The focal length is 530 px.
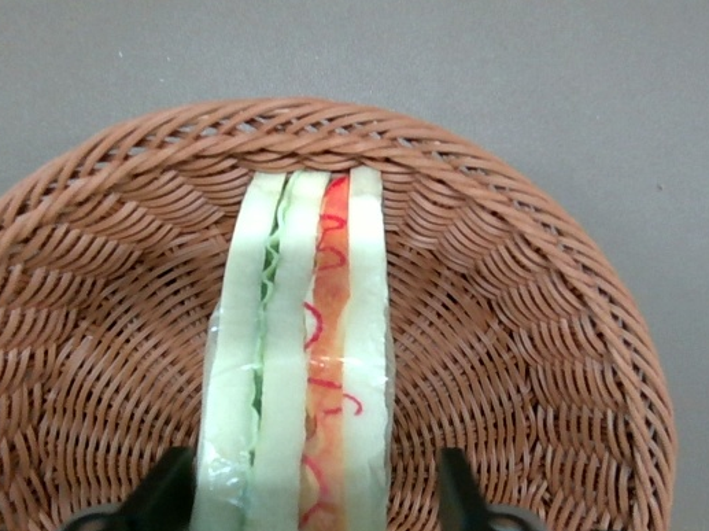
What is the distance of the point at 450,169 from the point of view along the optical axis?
0.598 ft

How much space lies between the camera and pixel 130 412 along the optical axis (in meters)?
0.22

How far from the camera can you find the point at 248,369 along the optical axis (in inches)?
5.70

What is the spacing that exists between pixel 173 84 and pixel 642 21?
20.8 centimetres

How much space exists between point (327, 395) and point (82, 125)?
0.17m

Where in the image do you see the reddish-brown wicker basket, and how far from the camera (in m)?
[55, 345], 0.219 m

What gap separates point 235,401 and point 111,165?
90 millimetres

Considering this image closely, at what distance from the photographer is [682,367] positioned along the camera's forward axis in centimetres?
25.8

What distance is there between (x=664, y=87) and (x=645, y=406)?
0.15 m

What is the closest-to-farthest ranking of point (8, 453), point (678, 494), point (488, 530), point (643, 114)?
1. point (488, 530)
2. point (8, 453)
3. point (643, 114)
4. point (678, 494)

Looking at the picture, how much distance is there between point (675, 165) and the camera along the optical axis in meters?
0.25

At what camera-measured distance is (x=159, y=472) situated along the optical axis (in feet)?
0.44

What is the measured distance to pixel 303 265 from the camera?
164mm

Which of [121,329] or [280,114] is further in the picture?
[121,329]

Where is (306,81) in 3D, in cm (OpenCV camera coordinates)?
(-2.1, -7.9, 23.3)

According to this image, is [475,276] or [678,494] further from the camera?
[678,494]

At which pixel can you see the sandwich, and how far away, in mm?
(302,398), 141 mm

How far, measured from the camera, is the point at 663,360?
0.26 metres

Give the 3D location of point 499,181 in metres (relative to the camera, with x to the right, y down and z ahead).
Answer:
(0.050, -0.029, 0.184)
